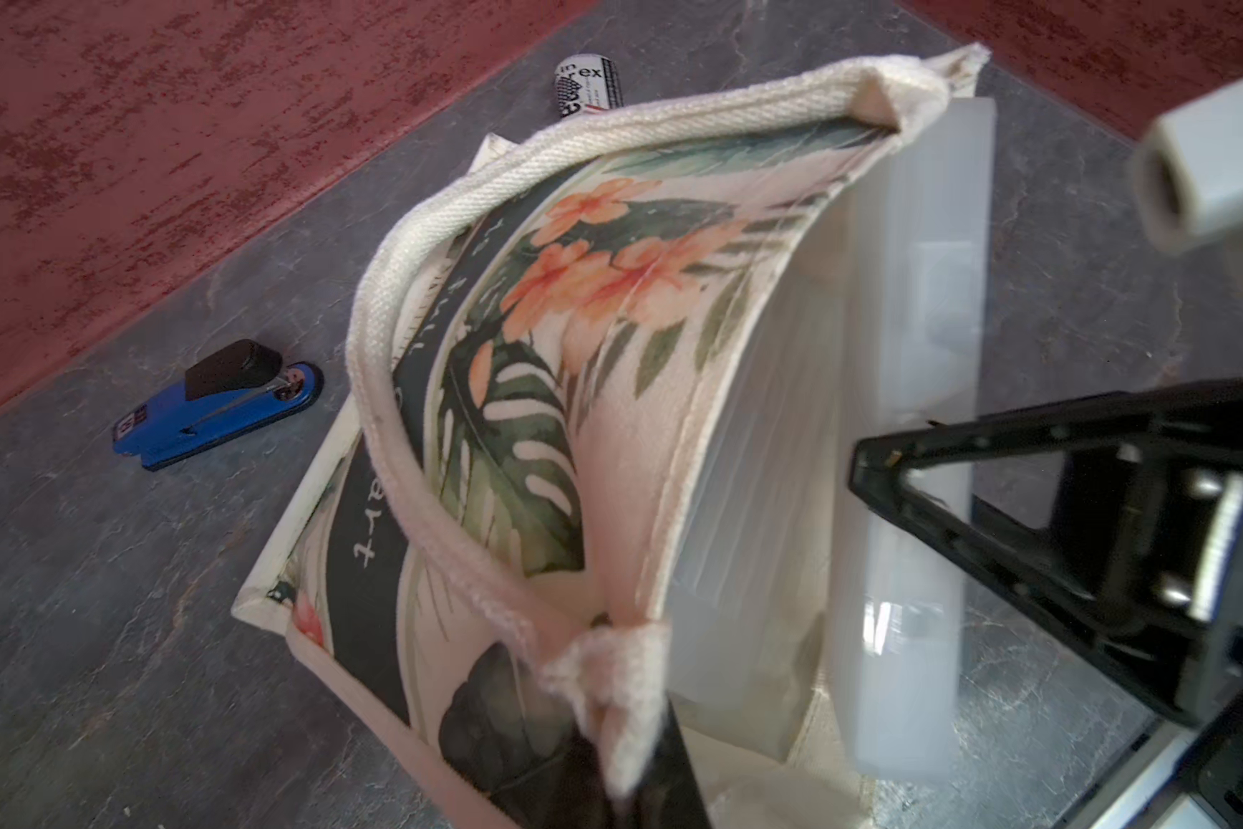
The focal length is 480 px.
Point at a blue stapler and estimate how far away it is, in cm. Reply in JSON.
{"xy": [238, 389], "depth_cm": 36.6}
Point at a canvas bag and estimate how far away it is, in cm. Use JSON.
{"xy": [596, 264], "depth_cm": 13.2}
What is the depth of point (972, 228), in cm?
14.1
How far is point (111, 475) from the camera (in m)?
0.407
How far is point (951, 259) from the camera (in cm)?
14.1
